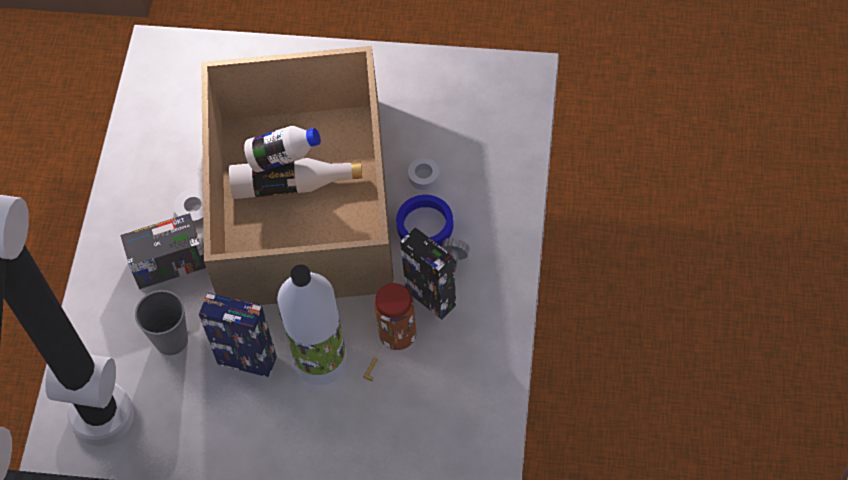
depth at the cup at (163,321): 2.59 m
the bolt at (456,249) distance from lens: 2.62 m
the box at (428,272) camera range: 2.48 m
